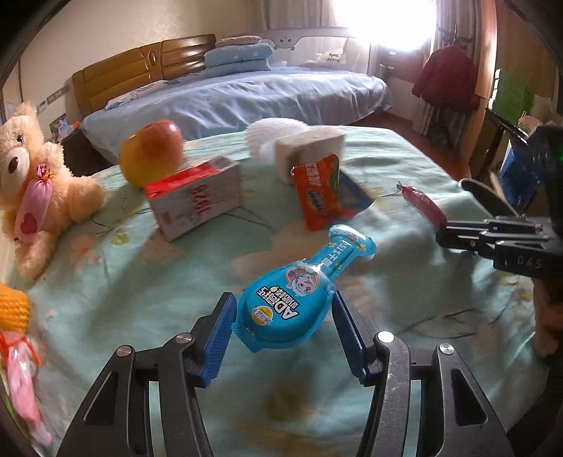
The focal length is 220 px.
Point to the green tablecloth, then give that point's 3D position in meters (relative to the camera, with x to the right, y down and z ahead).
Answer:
[141,299], at (-0.112, 0.045, 0.138)

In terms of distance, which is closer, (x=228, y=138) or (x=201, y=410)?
(x=201, y=410)

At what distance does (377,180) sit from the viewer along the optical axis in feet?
0.784

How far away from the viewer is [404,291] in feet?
0.465

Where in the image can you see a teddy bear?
(32, 186)

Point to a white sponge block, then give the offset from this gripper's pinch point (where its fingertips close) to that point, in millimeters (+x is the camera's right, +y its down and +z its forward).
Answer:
[310, 151], offset (26, -125, 75)

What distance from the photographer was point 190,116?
1.150 ft

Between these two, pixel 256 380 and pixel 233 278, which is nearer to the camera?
pixel 256 380

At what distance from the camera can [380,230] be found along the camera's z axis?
0.598ft

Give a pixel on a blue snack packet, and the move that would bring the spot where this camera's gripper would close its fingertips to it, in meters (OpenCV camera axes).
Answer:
[299, 299], offset (0.008, -0.005, -0.023)

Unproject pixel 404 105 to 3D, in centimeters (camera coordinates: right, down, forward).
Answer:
(136.1, -154.9, 183.0)

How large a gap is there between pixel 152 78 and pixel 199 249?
7.947ft

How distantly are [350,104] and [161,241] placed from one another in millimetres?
985

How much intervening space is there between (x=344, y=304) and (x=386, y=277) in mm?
73

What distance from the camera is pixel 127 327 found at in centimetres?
12.0

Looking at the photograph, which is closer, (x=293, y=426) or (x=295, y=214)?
(x=293, y=426)

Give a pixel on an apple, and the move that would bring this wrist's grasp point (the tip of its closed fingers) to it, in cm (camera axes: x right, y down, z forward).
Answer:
[151, 158], offset (-15.2, -12.9, 7.0)

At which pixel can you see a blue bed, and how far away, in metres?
[229, 95], 0.411 metres

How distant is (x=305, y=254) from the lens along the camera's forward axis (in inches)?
6.59

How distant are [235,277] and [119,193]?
23.1cm

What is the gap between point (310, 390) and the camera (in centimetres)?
10.2

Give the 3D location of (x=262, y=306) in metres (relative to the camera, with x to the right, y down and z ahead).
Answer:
(-0.011, 0.033, 0.105)

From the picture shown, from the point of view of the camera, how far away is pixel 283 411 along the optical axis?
0.306ft
